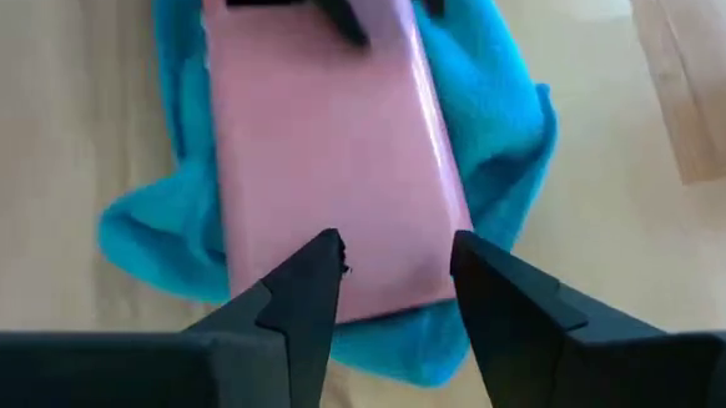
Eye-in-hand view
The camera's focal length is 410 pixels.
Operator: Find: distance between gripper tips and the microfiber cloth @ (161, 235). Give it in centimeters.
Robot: ~8.5 centimeters
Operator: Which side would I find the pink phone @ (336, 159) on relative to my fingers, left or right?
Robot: left
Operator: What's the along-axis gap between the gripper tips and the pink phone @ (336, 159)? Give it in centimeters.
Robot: ~2.3 centimeters
